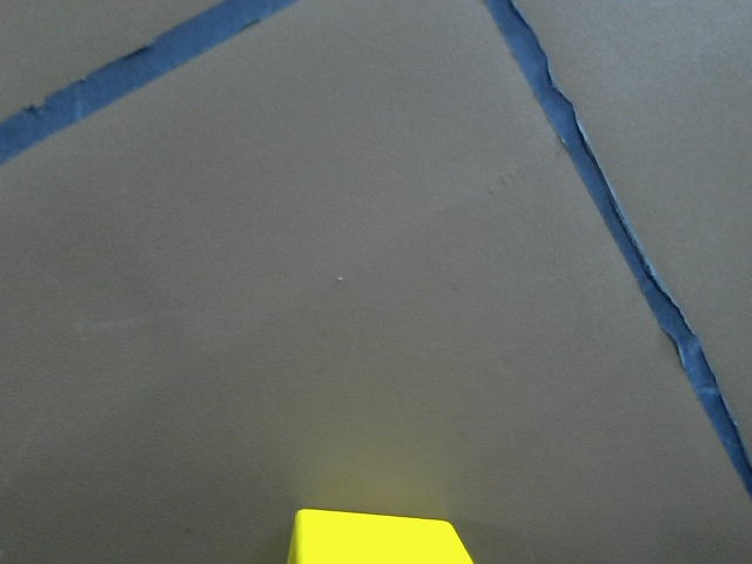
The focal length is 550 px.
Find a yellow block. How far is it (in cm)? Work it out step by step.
Location: (327, 537)
Endpoints: (293, 536), (457, 536)
Apparent size = 457 - 293 = 164 px
Real size: about 4.9 cm
Depth = focal length * real size / apparent size = 550 * 4.9 / 164 = 16.4 cm
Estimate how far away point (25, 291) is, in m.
0.151
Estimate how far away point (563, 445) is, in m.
0.174
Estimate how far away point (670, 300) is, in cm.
17.7
